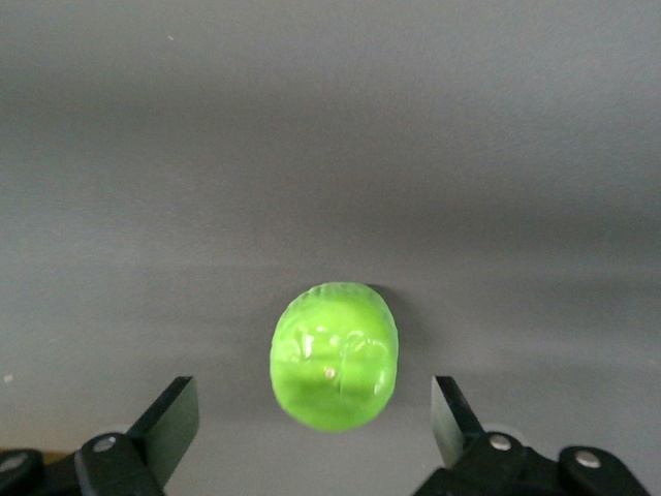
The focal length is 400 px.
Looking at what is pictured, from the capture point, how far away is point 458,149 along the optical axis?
0.234 m

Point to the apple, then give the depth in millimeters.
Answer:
(333, 354), 175 millimeters

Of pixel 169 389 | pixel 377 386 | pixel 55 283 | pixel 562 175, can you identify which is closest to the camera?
pixel 169 389

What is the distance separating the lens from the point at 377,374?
175mm

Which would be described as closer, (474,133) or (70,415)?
(474,133)

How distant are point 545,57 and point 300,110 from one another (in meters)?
0.146

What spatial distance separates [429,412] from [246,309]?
0.127 metres

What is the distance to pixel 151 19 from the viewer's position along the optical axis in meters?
0.242

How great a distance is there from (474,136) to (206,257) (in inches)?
6.94

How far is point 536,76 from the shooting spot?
0.230 meters

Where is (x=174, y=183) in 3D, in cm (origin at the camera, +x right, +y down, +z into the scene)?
(-9.8, -4.1, 24.5)

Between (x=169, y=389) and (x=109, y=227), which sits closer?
(x=169, y=389)

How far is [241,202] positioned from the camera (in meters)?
0.243

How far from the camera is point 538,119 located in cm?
23.1

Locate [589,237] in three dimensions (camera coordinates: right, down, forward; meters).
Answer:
(0.150, -0.007, 0.232)

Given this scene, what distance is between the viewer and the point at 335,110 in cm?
23.8

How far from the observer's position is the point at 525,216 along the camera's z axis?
233 mm

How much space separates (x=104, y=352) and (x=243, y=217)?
0.124 m
